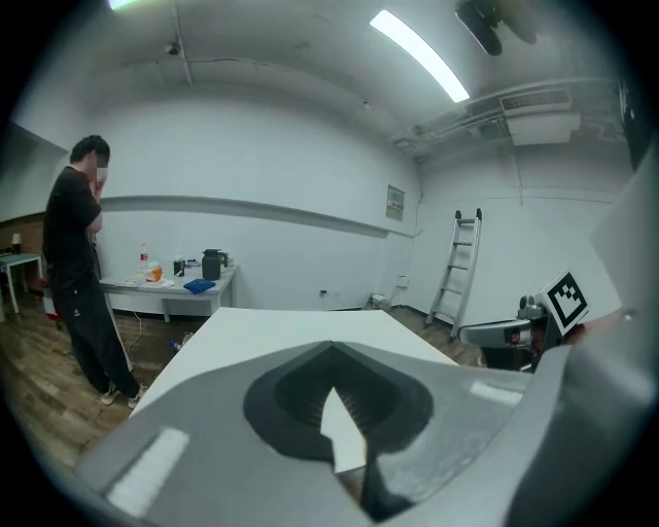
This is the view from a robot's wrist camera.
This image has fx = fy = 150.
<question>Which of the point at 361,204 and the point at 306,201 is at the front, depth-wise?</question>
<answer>point at 306,201</answer>
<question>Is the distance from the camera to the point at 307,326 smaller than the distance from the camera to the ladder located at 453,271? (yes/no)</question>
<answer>yes</answer>
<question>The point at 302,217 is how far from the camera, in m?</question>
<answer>1.86</answer>
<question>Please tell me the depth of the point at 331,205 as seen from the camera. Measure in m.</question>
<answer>1.94</answer>
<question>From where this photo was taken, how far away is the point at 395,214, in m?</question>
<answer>2.45</answer>
